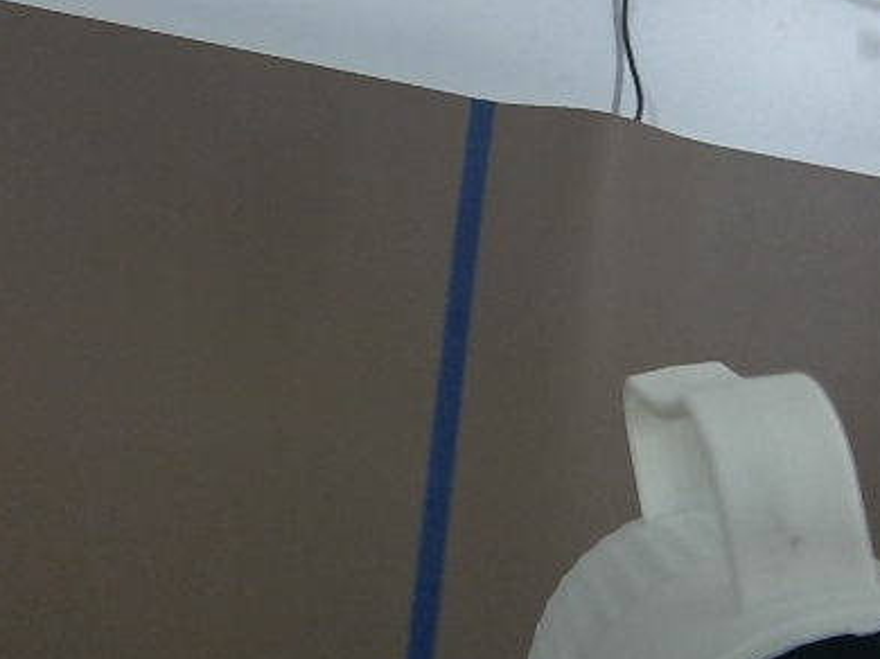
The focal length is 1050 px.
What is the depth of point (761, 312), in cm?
44.6
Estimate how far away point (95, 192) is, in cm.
40.5
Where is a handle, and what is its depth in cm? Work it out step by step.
Pixel: (743, 450)
Edges: (730, 372), (768, 601)
Span in the image = √((768 - 730)² + (601 - 372)²) = 232 px
Actual span ≈ 3.1 cm
Depth = focal length × actual span / span in the image = 1050 × 3.1 / 232 = 14.0 cm
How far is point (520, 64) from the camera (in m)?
0.569
